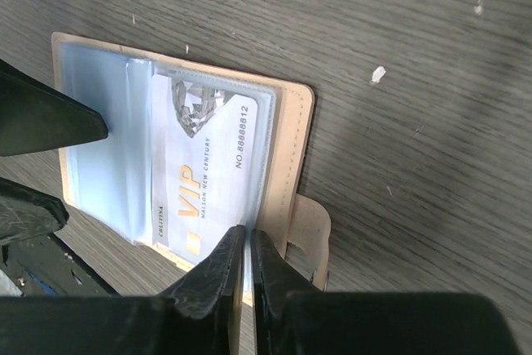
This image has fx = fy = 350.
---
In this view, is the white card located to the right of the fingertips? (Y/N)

N.

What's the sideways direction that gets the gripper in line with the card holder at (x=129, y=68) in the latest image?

Left.

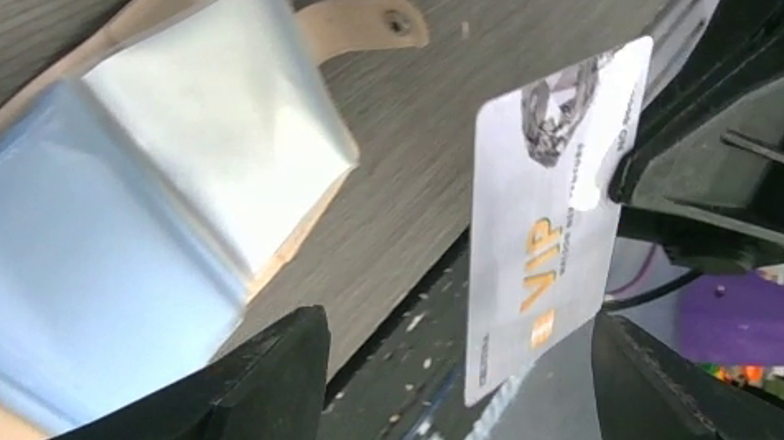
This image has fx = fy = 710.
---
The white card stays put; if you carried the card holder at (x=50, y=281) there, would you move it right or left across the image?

Right.

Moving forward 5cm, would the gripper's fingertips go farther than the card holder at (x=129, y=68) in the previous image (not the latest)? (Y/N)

N.

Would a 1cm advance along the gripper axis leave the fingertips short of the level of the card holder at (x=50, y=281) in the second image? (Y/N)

Y.

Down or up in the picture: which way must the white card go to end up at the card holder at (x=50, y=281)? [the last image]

Down.

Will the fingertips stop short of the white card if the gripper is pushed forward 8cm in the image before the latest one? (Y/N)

N.

